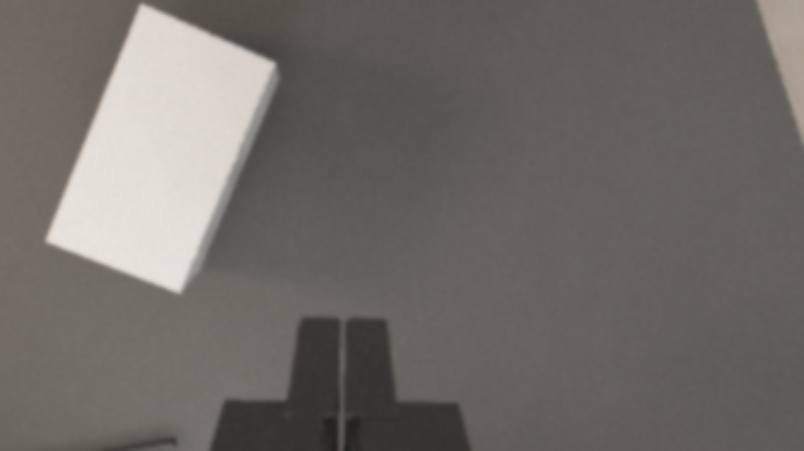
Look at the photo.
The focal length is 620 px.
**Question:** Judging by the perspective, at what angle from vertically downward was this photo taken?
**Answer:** About 12 deg.

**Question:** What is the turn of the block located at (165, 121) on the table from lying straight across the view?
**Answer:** About 66 deg.

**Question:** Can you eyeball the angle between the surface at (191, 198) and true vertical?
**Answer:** About 90 deg.

